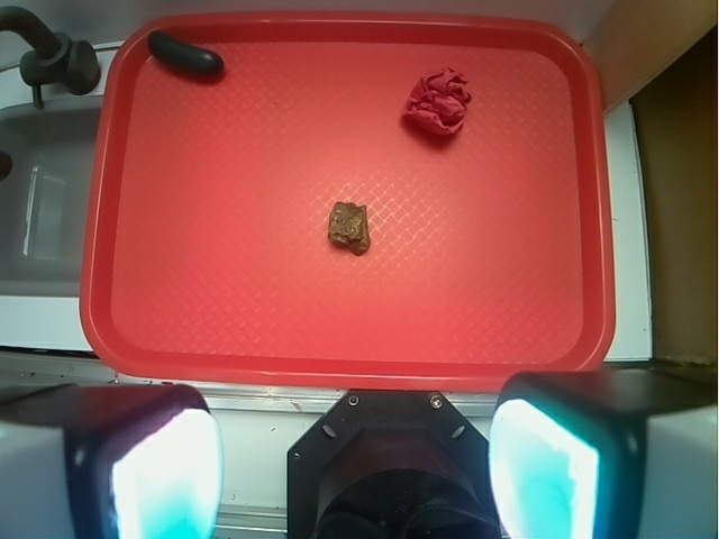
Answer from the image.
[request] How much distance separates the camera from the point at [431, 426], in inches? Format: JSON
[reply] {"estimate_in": 10.6}
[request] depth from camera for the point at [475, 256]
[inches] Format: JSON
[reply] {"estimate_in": 11.5}
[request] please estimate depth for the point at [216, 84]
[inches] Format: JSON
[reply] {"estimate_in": 12.4}
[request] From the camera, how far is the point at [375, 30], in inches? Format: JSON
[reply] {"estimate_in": 12.1}
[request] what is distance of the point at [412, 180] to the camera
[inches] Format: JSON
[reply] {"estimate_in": 11.8}
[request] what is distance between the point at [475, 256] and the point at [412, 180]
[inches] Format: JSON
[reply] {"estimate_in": 3.1}
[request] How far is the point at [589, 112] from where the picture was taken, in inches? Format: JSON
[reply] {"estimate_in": 11.4}
